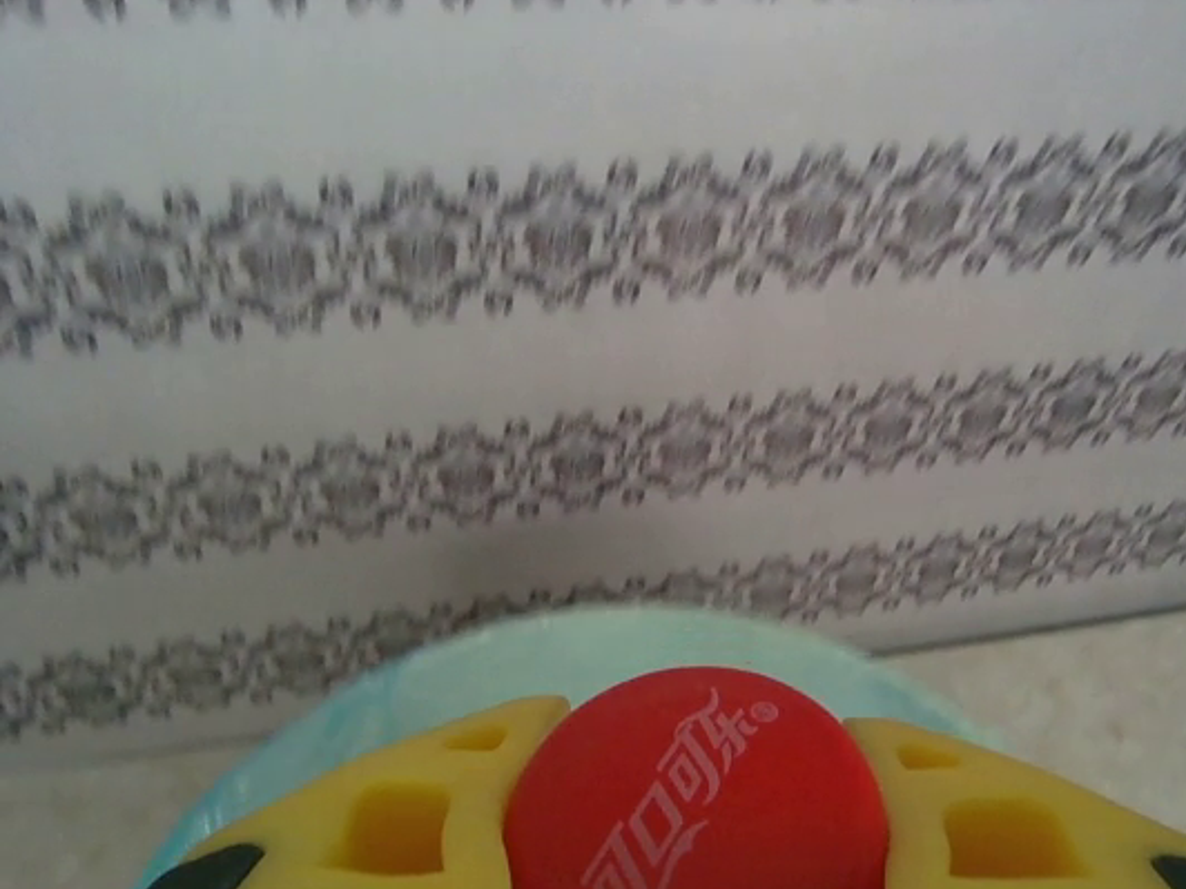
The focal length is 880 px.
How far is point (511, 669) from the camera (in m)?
0.281
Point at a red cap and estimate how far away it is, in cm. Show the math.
Pixel: (696, 823)
Endpoints: (507, 817), (883, 817)
Apparent size = 883 - 507 = 376 px
True size ≈ 3.0 cm
Distance from the camera = focal length × true size / apparent size = 880 × 3.0 / 376 = 7.0 cm
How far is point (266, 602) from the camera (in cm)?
49.6
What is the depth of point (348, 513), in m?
0.468
